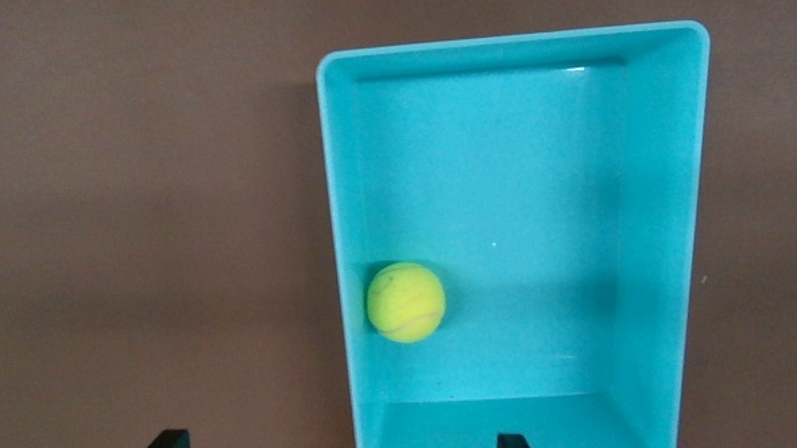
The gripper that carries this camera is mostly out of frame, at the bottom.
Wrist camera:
Still short of the blue bin seen at (515, 42) after the jaws advance 10 in straight ahead?
A) Yes B) No
=> B
The blue bin seen at (515, 42) sits on which side of the fingers, left or right?
A) left B) right
=> B
